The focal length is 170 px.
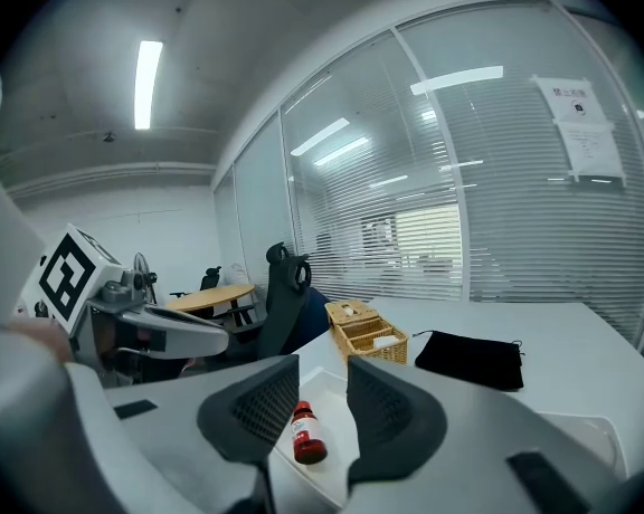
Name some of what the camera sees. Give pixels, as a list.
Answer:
- bottle (305, 438)

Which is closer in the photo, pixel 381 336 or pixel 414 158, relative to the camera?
pixel 381 336

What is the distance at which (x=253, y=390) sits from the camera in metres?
0.057

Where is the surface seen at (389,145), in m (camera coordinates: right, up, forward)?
(0.327, 0.553, 0.730)

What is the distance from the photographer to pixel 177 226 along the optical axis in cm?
219.2

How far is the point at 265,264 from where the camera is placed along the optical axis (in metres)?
1.604

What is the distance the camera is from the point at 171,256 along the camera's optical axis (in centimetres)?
211.7

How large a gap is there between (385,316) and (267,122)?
1814 mm

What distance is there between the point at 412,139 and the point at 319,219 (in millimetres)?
690

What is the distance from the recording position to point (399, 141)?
27.30 inches

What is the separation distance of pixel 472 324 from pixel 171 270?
3.231 meters

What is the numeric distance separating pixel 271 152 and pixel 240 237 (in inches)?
40.61

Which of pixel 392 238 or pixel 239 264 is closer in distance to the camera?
pixel 392 238

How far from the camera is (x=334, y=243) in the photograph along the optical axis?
1036 millimetres

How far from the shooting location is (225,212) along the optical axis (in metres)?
2.210

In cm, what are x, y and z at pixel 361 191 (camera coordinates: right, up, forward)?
(21.0, 35.2, 87.2)

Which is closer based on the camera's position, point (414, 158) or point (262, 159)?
point (414, 158)

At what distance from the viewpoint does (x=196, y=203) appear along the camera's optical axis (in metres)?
2.394
